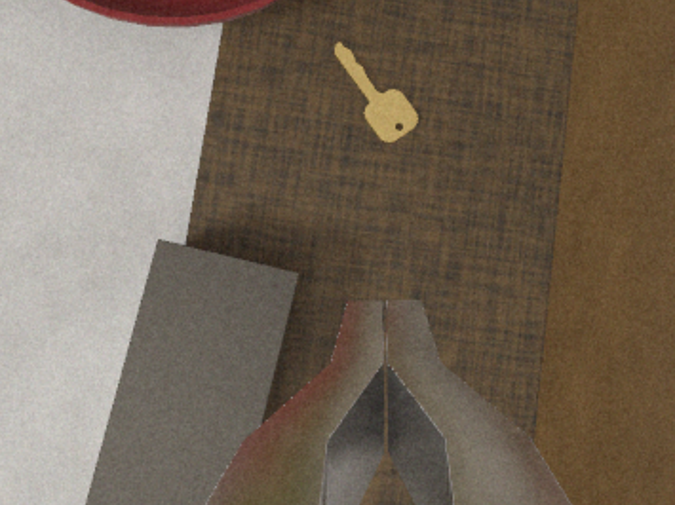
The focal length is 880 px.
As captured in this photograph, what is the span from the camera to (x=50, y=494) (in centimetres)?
40.3

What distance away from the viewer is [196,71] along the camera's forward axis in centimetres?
42.3

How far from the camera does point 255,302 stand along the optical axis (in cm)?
35.9

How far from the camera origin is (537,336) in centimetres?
42.8

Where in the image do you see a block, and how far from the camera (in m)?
[181, 403], 0.354 m

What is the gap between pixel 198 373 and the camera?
355mm

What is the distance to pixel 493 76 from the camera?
0.44 meters

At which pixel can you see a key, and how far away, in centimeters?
(379, 105), 42.6 centimeters

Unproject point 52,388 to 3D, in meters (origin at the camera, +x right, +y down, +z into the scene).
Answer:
(-0.127, 0.061, 0.406)

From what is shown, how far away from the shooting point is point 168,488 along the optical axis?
351mm

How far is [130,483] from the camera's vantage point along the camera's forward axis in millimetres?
350
